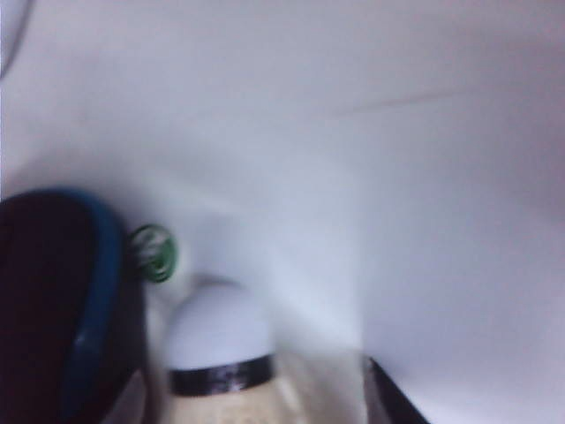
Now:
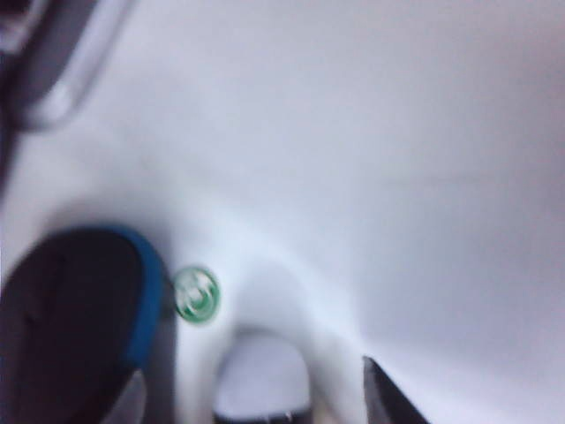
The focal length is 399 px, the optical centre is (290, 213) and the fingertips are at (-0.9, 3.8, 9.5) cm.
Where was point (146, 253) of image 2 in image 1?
[101, 215]
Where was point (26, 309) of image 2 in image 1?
out of view
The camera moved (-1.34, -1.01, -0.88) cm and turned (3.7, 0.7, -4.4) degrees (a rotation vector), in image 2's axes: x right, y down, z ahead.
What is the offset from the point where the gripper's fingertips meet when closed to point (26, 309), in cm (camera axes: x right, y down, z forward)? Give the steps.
Same point in image 1: out of view, so can't triangulate
Depth: about 11.2 cm
Right of the camera = (x - centre x) * depth / focal length = (26 - 290) * 11.2 / 399 = -7.4 cm
Down from the camera = (y - centre y) * depth / focal length = (309 - 213) * 11.2 / 399 = 2.7 cm
Offset = (right, down, depth) - fingertips = (-7.4, 2.7, 11.2) - (-0.9, 3.8, 9.5) = (-6.5, -1.1, 1.7) cm
Between the fingers? no
